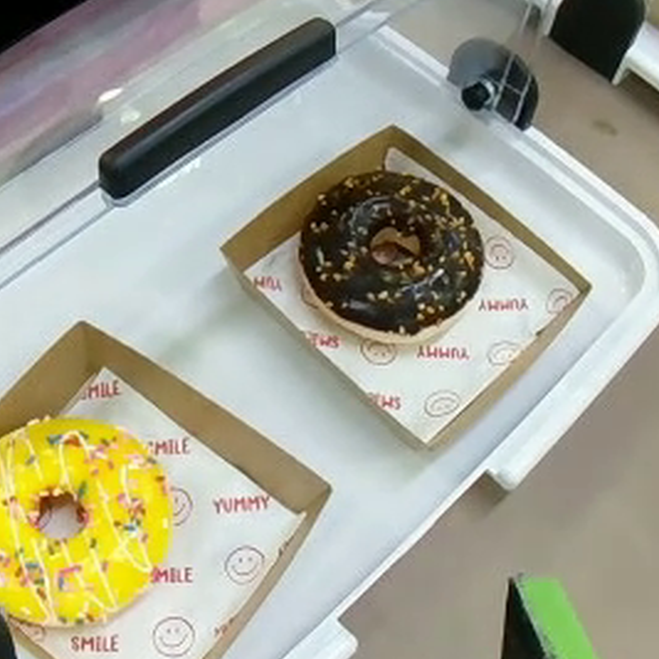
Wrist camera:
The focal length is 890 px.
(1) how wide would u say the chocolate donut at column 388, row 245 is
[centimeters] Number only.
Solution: 9.1
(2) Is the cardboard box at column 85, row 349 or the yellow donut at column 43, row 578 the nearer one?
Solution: yellow donut
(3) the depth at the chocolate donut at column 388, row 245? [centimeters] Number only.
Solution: 43.8
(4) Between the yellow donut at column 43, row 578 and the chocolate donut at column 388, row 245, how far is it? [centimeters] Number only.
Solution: 22.9
